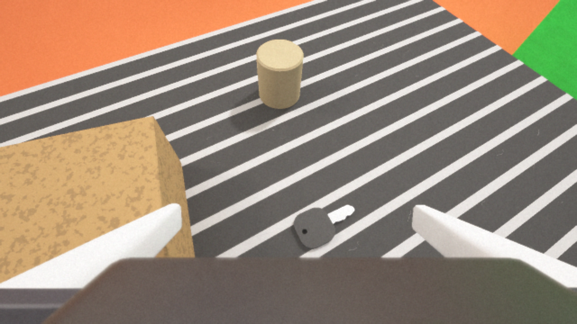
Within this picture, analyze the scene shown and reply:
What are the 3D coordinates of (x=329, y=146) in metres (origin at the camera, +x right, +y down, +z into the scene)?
(0.036, -0.014, 0.244)

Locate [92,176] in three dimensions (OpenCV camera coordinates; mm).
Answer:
(-109, 8, 153)

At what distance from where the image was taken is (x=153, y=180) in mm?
153

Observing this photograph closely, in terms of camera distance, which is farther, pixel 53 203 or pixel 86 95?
pixel 86 95

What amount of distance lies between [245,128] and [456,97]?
0.215 metres

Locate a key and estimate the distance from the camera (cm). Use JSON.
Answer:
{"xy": [318, 225], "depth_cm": 20.4}

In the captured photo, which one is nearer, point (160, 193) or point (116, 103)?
point (160, 193)

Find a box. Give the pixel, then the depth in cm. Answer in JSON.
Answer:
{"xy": [86, 191], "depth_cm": 14.9}

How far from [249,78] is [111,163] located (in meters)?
0.164

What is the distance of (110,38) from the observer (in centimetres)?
160.4

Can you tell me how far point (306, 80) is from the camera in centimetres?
28.5

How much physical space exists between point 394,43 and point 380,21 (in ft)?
0.144

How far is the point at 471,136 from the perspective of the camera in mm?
255

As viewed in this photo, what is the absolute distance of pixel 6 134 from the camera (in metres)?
0.238

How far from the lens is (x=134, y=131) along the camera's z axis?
0.169 m

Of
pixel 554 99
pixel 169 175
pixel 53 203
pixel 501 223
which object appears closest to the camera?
pixel 53 203

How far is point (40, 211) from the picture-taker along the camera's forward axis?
0.467 feet

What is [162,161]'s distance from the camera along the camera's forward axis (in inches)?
6.76

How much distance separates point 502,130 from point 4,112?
1.510ft

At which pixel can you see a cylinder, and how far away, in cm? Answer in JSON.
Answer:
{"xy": [279, 73], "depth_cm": 22.5}
